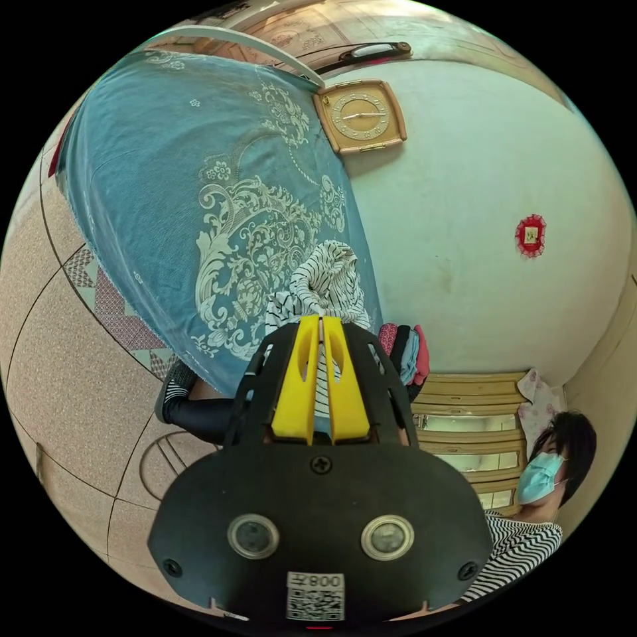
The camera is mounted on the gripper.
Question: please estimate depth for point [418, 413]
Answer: 67.4 inches

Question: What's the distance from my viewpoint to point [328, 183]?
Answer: 26.0 inches

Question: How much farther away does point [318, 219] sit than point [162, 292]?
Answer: 15.1 inches

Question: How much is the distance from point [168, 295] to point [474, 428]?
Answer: 96.2 inches

